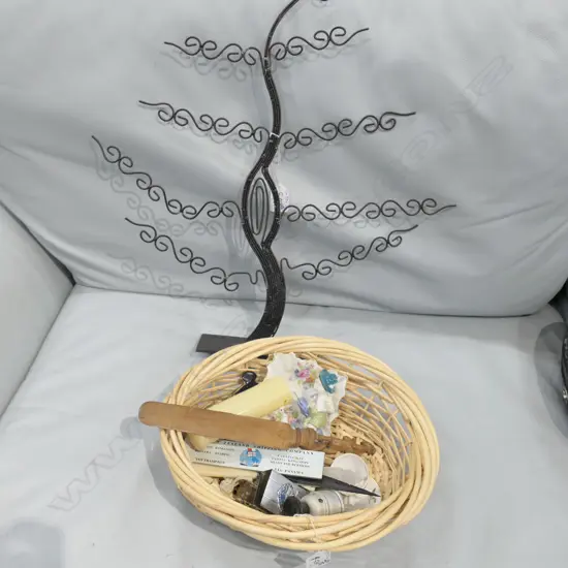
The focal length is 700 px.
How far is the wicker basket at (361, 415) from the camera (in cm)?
83.3
